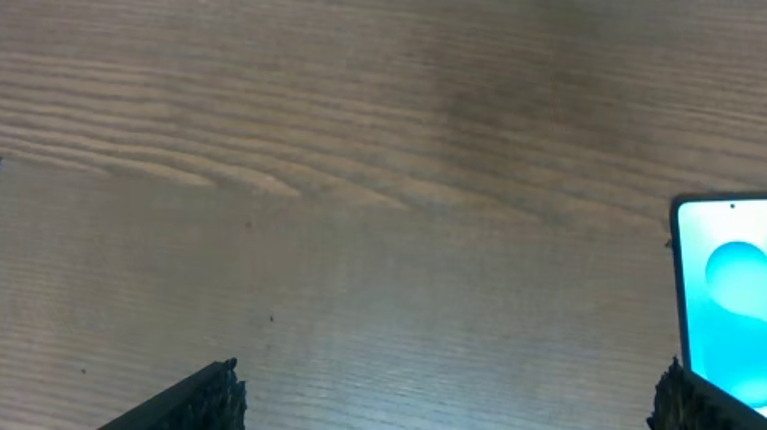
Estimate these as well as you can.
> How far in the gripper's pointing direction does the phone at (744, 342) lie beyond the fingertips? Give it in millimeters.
around 179 millimeters
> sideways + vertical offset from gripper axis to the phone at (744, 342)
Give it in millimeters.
right 181 millimeters, down 138 millimeters
